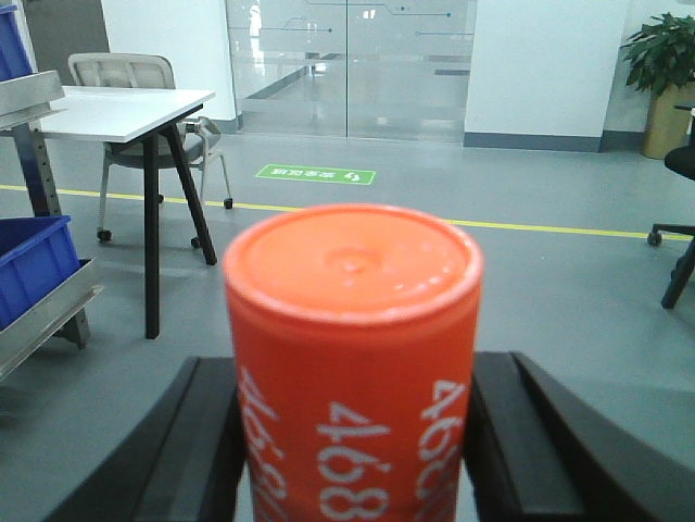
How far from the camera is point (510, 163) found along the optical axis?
360.3 cm

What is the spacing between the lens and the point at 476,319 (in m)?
0.08

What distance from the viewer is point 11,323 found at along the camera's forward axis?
1.34m

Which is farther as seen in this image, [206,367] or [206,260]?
[206,260]

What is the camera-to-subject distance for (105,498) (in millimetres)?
68

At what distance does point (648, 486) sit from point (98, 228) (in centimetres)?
278.6

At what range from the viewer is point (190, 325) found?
1.92 meters

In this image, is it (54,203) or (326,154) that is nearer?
(54,203)

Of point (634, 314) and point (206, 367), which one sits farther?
point (634, 314)

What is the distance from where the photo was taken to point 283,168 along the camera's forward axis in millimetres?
3545

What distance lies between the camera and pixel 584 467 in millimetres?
72

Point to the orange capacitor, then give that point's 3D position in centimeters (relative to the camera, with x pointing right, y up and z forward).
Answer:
(354, 359), at (0.1, -1.6, 7.2)

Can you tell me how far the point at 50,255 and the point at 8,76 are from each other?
18.51 inches

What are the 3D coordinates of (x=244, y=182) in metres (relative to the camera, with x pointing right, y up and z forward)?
(-0.635, 0.365, 3.311)

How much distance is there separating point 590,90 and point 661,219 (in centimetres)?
127.0

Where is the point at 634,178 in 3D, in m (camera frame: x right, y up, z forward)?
(1.765, 0.383, 3.329)

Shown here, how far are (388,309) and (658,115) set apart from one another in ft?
13.65

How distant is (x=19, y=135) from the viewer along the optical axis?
1501 millimetres
